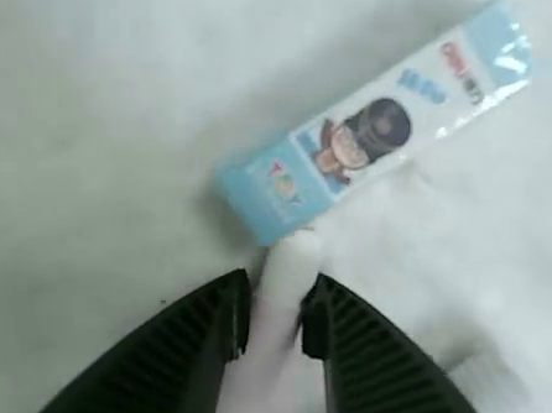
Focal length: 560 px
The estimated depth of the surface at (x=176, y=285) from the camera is 152 mm.
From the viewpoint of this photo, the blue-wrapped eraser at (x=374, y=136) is 129 mm away.
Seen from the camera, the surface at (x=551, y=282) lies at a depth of 144 mm.
